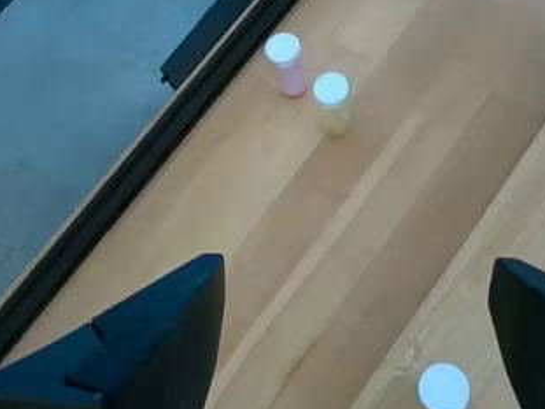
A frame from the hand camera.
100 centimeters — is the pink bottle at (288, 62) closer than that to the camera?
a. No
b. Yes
b. Yes
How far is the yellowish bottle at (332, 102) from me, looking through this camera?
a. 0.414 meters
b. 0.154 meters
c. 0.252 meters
a. 0.414 meters
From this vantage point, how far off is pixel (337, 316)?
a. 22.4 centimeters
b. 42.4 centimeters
b. 42.4 centimeters
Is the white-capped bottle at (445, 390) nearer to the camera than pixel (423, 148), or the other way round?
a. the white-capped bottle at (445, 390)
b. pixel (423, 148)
a. the white-capped bottle at (445, 390)
